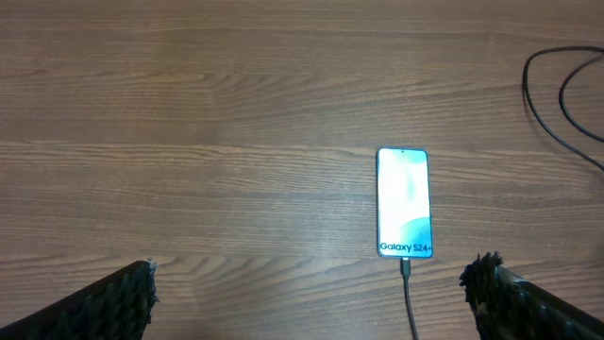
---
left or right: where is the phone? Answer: Right
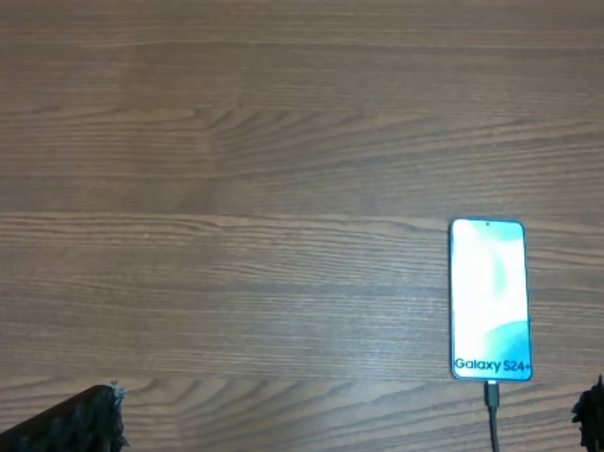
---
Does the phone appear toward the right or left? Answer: Right
